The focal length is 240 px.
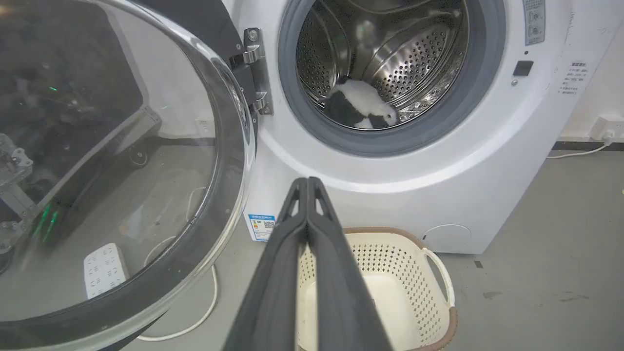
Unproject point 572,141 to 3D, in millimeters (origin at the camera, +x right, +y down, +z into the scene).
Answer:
(1081, -119, 925)

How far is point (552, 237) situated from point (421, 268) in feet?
1.61

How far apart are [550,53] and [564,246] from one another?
0.61 m

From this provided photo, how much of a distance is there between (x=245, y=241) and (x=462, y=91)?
652mm

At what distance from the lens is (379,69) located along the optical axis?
717 mm

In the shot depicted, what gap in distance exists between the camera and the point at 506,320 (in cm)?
50.3

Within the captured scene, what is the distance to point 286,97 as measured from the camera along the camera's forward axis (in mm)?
421

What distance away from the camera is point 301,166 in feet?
1.65

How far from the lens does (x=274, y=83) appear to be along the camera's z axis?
1.346ft

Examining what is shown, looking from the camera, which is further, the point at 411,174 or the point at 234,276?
the point at 234,276

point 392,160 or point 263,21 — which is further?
point 392,160

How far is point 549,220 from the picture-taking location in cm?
69.7

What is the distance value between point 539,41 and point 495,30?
0.07 m

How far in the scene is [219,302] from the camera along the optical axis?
577 mm

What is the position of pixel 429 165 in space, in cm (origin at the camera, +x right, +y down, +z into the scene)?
(23.5, -0.8, 47.0)

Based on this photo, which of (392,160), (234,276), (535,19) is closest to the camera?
(535,19)

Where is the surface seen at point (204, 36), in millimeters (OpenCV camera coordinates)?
(-122, -153, 267)

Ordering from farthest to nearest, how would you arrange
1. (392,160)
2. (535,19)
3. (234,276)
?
(234,276) → (392,160) → (535,19)

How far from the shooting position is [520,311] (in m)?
0.51

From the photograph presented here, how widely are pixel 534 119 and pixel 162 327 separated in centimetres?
85.6

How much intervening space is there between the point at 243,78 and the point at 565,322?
82.4cm

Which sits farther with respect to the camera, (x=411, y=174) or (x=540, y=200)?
(x=540, y=200)

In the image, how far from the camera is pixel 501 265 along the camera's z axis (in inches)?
23.79
